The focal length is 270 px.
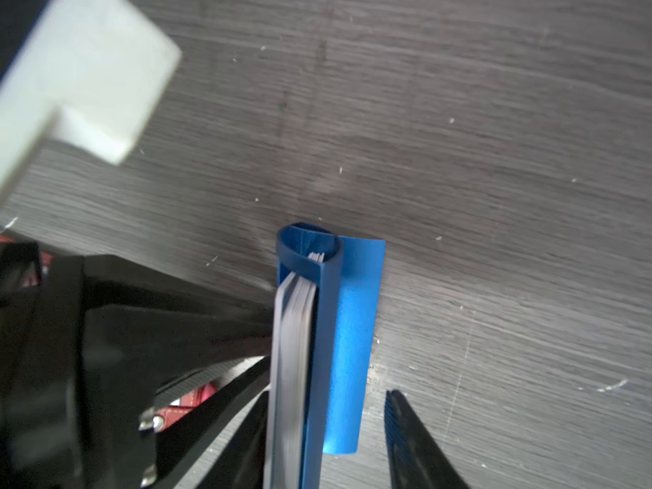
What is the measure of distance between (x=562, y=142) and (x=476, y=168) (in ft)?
0.106

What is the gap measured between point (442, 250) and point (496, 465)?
114 mm

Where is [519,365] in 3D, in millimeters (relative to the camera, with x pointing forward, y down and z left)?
(128, 54, -93)

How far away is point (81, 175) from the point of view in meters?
0.162

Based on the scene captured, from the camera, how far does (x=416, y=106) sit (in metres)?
0.116

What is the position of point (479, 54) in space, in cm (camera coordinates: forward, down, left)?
(10.8, -7.1, -6.1)

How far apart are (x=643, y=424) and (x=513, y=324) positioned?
73 millimetres

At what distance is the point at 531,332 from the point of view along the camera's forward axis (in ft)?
0.406

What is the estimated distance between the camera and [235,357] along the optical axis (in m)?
0.118

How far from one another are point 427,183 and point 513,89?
0.152ft

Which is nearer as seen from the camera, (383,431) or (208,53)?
(208,53)

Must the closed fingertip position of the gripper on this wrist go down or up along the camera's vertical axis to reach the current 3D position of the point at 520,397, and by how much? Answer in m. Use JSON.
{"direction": "down", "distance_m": 0.019}

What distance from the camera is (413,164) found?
0.397 feet

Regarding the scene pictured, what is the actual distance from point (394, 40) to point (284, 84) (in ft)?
0.166

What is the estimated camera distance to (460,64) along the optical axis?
11.0cm

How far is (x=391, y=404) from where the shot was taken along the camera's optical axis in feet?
0.270

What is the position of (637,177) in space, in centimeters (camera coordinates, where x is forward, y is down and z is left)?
(10.3, -2.5, -12.3)

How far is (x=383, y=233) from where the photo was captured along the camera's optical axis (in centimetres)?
13.0

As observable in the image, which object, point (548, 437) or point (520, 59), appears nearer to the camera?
point (520, 59)

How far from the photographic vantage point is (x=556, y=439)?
13.1 cm

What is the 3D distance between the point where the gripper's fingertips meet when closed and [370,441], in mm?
85

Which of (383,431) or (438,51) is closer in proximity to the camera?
(438,51)

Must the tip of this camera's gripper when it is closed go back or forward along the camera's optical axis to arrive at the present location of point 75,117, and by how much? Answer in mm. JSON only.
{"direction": "back", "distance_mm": 39}

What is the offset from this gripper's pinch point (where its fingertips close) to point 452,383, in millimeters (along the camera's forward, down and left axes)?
(43, 16, -63)
